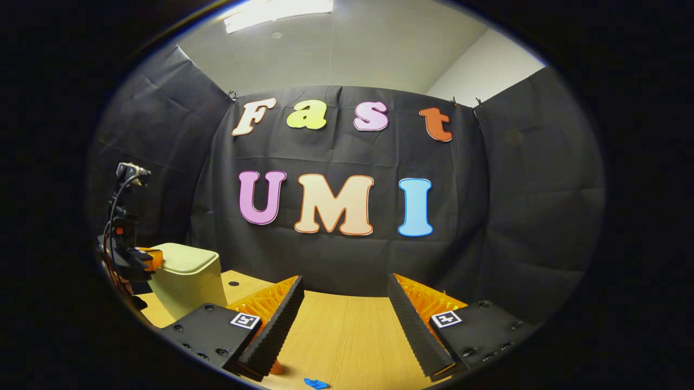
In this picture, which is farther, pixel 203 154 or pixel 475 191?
pixel 203 154

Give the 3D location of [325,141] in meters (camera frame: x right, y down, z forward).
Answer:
(-0.088, -0.395, 0.817)

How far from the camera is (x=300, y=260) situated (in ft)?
2.490

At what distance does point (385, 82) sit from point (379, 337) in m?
2.479

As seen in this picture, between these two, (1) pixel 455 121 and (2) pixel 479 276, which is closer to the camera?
(2) pixel 479 276

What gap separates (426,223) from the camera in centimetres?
69.8

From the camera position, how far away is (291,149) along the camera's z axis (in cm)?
82.3

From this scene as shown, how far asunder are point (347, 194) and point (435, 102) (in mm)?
924

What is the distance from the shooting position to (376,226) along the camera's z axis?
729 millimetres

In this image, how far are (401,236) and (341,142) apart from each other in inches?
22.37

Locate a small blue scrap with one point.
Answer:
(316, 383)

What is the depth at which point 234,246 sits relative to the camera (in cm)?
79.5

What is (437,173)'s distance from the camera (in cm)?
73.6

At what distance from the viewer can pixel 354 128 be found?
0.821 meters

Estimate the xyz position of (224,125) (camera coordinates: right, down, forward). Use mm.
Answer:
(-841, -692, 911)

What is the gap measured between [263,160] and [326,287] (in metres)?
0.778

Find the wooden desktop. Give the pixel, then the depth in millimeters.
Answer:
(347, 336), 423 millimeters

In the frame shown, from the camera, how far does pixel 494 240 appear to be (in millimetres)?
631

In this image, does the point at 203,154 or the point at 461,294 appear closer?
the point at 461,294
